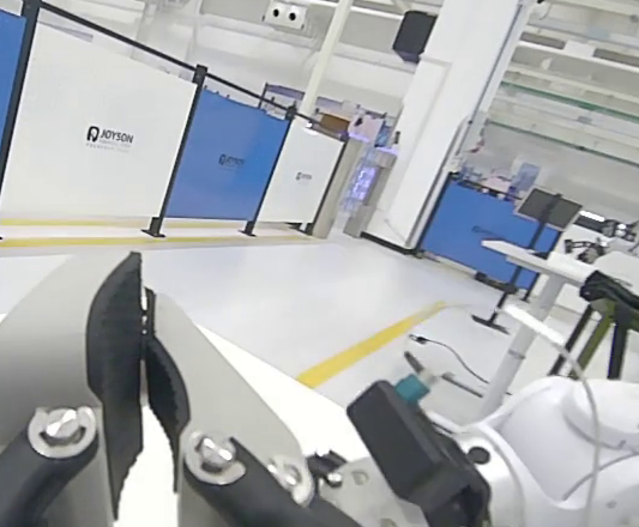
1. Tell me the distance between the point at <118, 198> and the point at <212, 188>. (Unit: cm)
Around 100.4 centimeters, point to point.
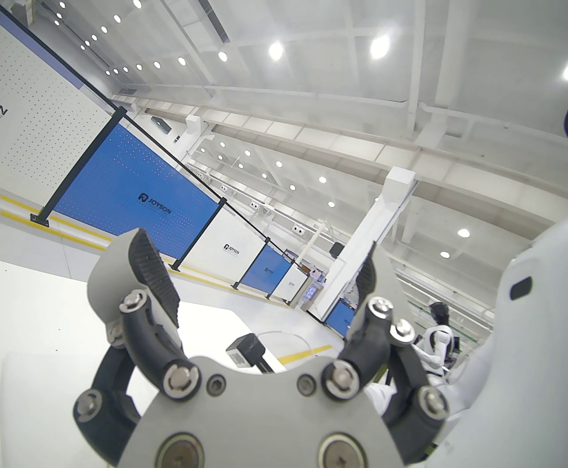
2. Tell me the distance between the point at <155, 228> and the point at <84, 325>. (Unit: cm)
Around 220.4 centimeters, point to point.
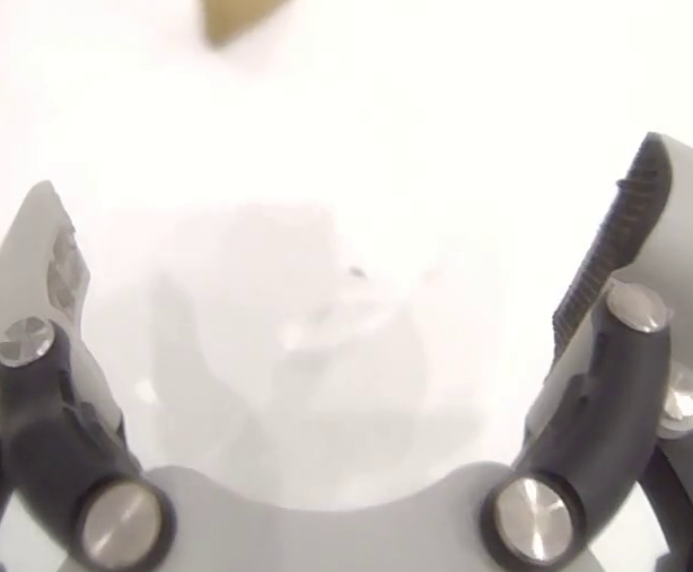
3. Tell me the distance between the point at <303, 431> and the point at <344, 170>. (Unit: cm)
Around 8.4 centimeters, point to point.
